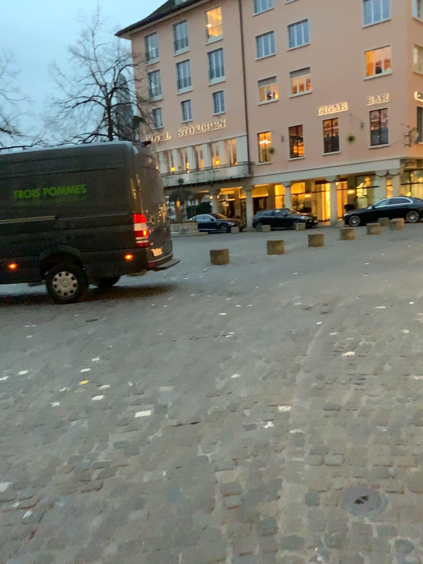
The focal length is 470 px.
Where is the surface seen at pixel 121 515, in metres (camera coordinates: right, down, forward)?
(-0.41, 1.10, 2.13)

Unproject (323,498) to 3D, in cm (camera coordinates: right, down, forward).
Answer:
(52, 101, 213)

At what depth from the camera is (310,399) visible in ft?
10.7

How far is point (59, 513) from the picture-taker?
219 centimetres

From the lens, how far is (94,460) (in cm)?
266

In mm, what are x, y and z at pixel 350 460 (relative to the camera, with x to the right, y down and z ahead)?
(724, 957, 2420)

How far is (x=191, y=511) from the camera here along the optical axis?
6.95 feet

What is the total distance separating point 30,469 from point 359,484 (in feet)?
5.81

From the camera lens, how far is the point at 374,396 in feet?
10.5

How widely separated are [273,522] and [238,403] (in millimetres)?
1304

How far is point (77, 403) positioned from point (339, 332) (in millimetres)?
2687

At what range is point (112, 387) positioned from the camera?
3.80m

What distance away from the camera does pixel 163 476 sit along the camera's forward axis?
2.44 metres

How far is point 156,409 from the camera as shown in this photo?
3295 mm

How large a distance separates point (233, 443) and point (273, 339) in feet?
7.04

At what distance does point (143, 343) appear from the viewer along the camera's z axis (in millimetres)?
4996

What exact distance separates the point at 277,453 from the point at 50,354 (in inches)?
121
